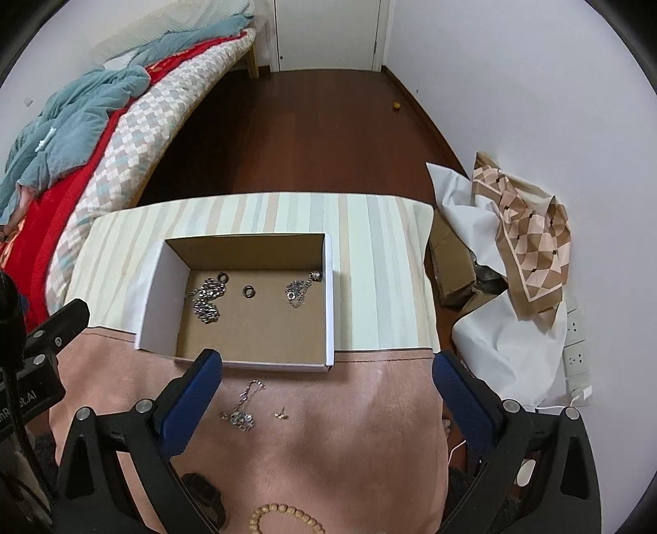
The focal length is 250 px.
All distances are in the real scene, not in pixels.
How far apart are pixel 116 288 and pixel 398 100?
184.1cm

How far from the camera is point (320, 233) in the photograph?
23.6 cm

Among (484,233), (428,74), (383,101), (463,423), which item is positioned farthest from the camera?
(383,101)

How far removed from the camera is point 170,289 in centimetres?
24.4

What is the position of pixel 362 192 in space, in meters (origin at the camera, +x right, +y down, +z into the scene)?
(0.142, -0.342, 0.960)

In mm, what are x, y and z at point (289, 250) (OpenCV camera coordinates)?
(-38, -29, 258)

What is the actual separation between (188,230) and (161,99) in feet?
2.040

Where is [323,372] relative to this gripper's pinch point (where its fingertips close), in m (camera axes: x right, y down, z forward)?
(-0.004, 0.059, 0.118)

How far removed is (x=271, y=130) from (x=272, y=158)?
0.263 meters

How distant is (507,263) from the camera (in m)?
0.565

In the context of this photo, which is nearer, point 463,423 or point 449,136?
point 463,423

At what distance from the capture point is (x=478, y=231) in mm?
608

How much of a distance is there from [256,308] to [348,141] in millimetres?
1111

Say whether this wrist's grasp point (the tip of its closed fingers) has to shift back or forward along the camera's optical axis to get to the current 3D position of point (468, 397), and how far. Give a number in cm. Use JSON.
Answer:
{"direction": "back", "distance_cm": 5.9}

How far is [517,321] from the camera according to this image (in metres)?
0.522

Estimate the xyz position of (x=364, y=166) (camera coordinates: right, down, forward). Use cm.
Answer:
(16.8, -49.0, 102.8)

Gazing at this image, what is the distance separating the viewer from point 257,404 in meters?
0.232

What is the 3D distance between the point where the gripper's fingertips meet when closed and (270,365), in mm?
79

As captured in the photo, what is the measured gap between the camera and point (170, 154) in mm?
1067

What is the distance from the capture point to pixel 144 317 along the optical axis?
0.195 meters

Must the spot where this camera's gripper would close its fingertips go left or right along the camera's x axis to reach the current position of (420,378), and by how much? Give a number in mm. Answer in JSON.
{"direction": "right", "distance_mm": 101}

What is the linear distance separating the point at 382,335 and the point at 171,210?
35.7 cm

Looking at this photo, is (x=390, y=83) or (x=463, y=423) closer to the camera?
(x=463, y=423)

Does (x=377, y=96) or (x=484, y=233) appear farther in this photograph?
(x=377, y=96)

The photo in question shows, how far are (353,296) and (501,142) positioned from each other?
2.834 ft

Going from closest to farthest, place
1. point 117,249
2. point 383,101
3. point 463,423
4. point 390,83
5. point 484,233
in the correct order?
point 463,423, point 117,249, point 484,233, point 383,101, point 390,83

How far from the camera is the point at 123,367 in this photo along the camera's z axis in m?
0.232
